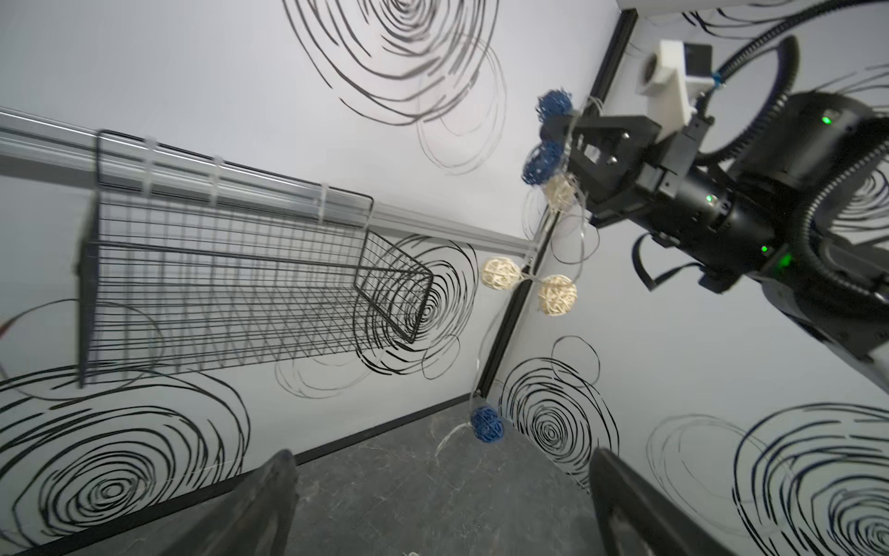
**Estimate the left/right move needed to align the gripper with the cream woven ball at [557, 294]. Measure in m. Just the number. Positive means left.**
-0.096

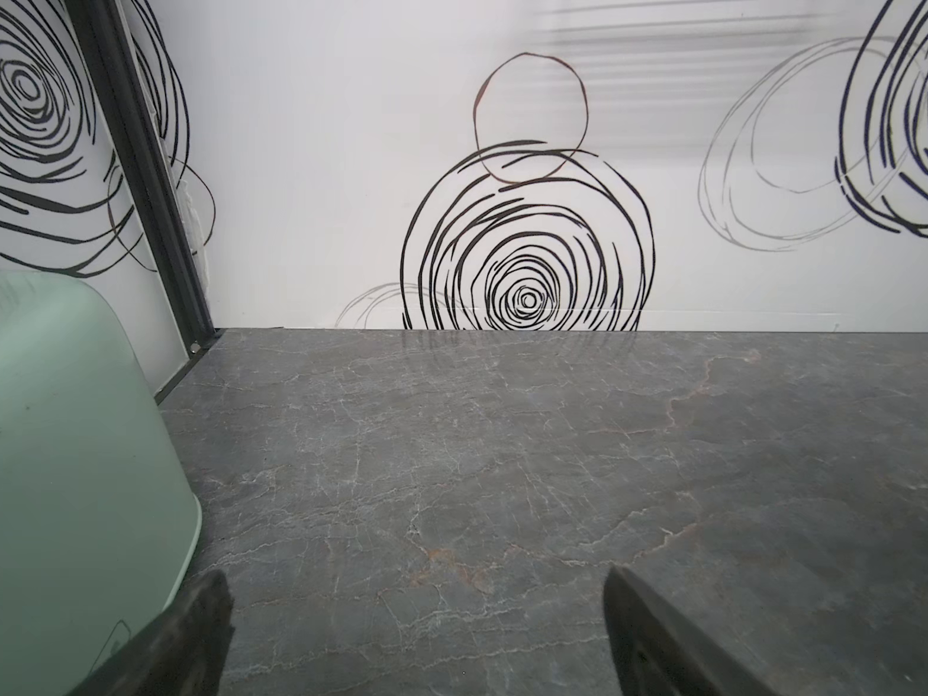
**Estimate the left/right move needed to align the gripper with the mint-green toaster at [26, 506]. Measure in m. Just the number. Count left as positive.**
+0.132

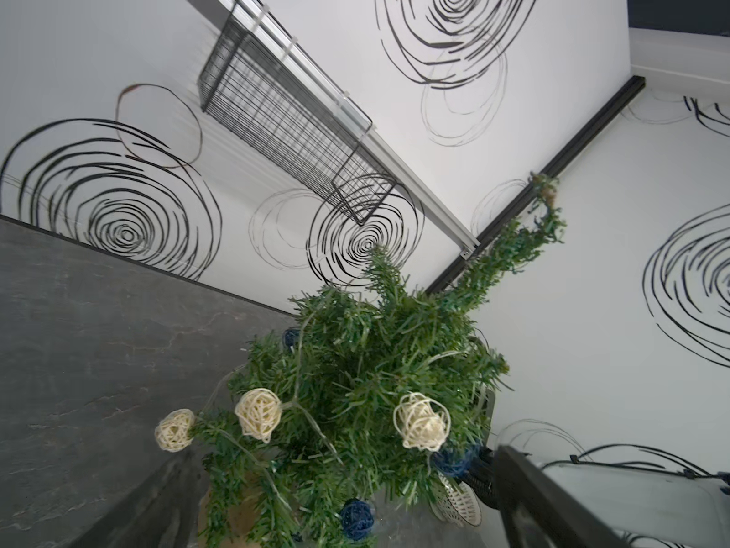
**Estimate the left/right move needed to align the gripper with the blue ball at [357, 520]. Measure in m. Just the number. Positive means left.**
-0.011

